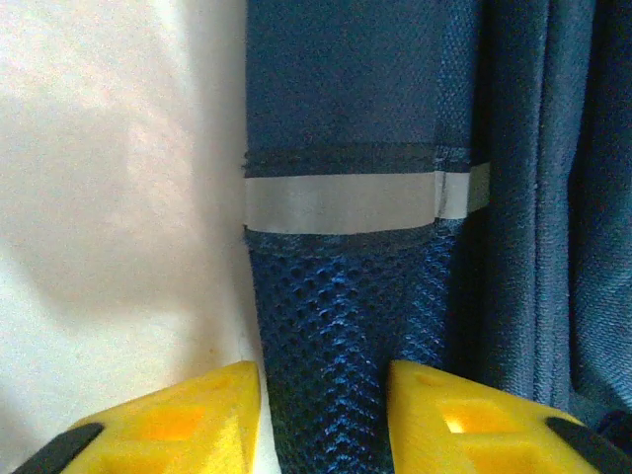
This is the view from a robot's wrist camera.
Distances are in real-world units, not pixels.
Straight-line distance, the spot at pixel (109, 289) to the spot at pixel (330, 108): 6.0 cm.
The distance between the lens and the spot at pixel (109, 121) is 7.6 cm.
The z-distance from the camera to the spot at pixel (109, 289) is 8.3 cm.
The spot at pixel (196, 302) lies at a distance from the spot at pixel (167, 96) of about 4.6 cm.
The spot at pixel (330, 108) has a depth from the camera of 7.7 cm.
